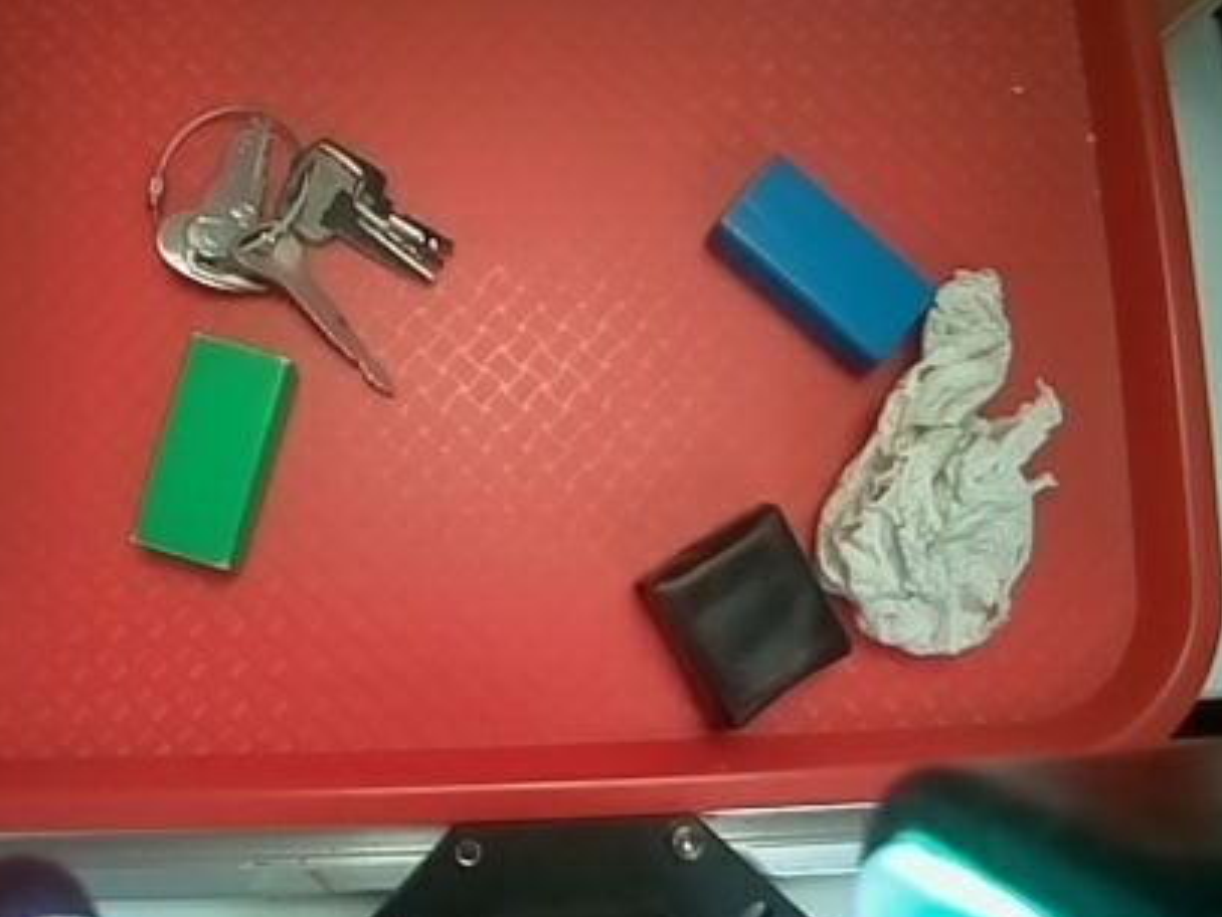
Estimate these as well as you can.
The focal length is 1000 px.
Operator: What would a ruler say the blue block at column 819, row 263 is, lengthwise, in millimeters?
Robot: 66 mm
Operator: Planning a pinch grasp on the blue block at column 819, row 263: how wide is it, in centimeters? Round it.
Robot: 4 cm
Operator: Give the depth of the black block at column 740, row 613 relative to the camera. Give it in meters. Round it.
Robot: 0.29 m
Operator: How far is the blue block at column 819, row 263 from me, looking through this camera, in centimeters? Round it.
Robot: 30 cm
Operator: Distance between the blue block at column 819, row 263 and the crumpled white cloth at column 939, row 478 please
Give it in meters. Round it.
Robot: 0.07 m
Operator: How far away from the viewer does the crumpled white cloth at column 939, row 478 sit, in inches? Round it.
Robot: 12 in
